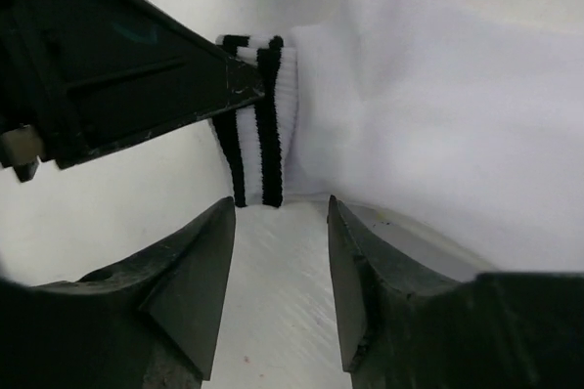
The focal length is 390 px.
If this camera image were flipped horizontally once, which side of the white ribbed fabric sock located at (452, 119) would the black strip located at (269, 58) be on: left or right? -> right
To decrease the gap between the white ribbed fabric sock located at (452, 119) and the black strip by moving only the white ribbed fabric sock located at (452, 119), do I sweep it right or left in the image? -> left
